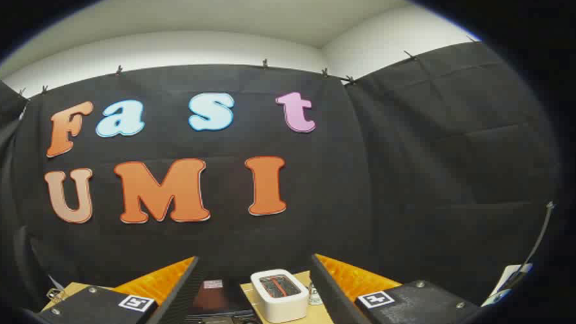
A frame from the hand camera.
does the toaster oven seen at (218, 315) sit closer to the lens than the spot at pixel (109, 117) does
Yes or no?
Yes.

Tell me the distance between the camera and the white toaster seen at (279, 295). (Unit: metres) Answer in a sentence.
Its depth is about 0.458 m.

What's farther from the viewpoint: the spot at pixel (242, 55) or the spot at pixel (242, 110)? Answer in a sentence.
The spot at pixel (242, 55) is further away.

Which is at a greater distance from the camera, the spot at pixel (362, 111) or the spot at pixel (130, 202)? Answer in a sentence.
I'd go with the spot at pixel (362, 111).

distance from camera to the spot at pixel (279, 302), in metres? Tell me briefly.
Around 0.415 m.

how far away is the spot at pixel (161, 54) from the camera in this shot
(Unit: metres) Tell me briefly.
Close to 1.500 m.

